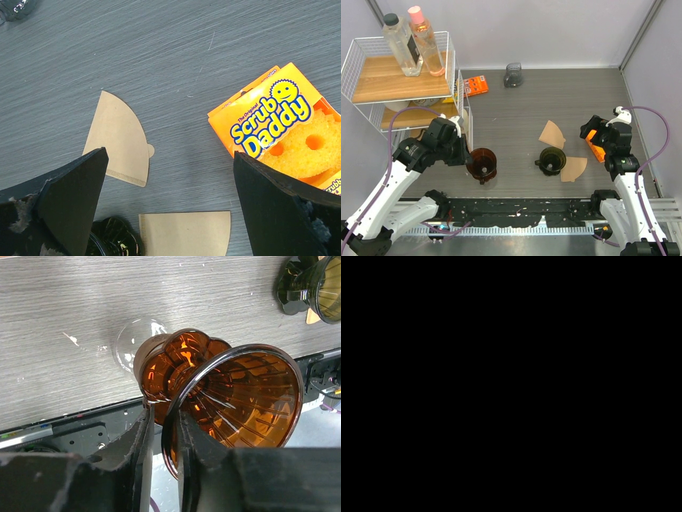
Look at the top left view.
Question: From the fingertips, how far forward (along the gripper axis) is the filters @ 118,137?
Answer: ~12.0 cm

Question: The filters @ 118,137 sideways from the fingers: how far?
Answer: 7.5 cm to the left

